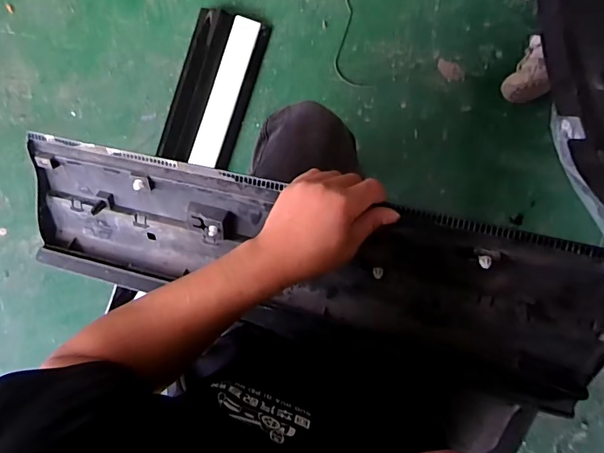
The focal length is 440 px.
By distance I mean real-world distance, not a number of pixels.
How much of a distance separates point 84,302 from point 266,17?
0.923m

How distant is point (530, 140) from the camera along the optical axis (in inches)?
46.68

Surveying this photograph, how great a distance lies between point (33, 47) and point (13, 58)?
6.8cm

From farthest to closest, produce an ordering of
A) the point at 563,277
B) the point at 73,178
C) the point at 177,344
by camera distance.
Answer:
1. the point at 73,178
2. the point at 563,277
3. the point at 177,344

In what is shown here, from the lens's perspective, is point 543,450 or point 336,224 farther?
point 543,450

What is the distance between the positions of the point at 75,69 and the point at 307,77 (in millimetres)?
659

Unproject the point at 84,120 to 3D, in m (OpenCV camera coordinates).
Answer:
(-0.614, -0.299, 1.188)

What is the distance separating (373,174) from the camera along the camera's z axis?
118.7cm

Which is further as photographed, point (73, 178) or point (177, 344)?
point (73, 178)

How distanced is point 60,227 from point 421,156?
0.892 metres

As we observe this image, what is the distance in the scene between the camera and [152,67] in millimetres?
1200

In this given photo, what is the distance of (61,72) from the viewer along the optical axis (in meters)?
1.199

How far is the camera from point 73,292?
114.5 cm

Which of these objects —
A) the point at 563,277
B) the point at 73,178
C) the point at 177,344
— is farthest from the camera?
the point at 73,178

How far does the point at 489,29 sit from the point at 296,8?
0.518 metres

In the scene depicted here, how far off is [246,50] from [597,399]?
125.4 centimetres

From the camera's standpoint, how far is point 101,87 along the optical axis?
1203 millimetres

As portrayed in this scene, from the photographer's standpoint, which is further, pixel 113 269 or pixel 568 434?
pixel 568 434

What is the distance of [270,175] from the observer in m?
0.644

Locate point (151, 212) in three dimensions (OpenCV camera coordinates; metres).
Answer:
(-0.199, -0.018, 0.563)

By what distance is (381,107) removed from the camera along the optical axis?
1197 millimetres

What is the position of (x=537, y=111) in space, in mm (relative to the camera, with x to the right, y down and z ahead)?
(600, -294, 1183)

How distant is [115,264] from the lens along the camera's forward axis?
0.604 meters
